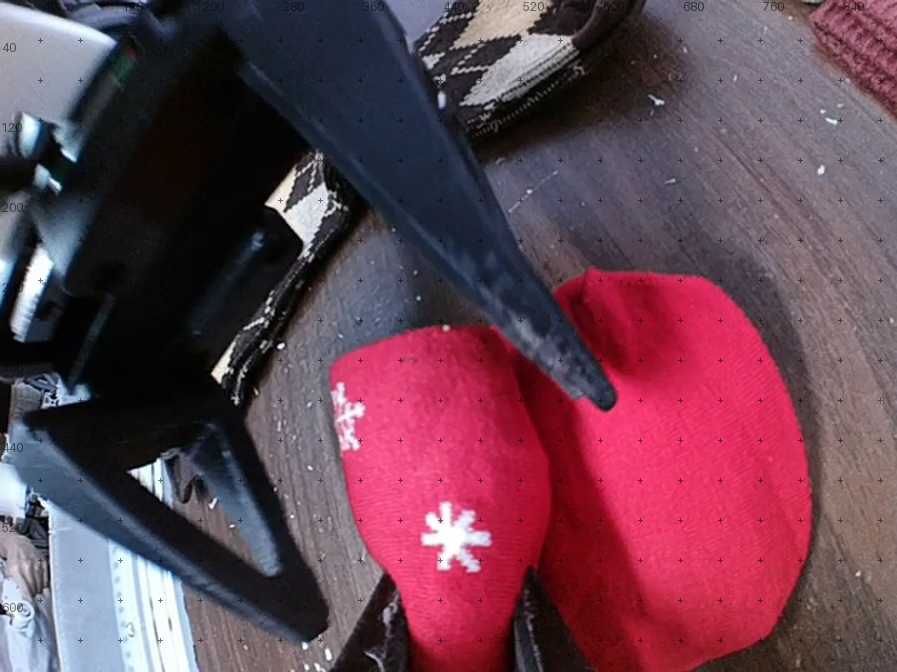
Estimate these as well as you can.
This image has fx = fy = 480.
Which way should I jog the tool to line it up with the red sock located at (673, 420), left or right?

Right

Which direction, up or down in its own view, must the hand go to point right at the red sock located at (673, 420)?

Up

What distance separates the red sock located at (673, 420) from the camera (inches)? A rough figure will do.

About 3 inches

